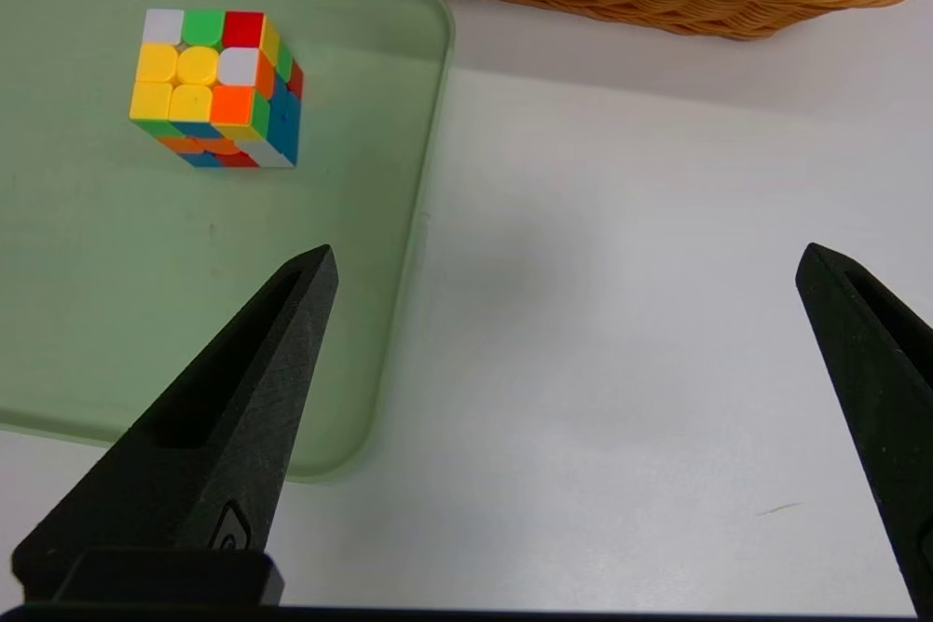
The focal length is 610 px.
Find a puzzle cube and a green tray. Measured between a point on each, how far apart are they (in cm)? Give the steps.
Puzzle cube: at (220, 79), depth: about 26.9 cm
Green tray: at (103, 247), depth: about 31.4 cm
Difference across the image: about 11.0 cm
Depth difference = 31.4 - 26.9 = 4.5 cm
Straight-line distance = sqrt(difference across the image^2 + depth difference^2) = sqrt(11.0^2 + 4.5^2) = 11.9 cm
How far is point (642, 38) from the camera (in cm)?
33.8
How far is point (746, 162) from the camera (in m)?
0.33
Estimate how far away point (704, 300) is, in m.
0.31
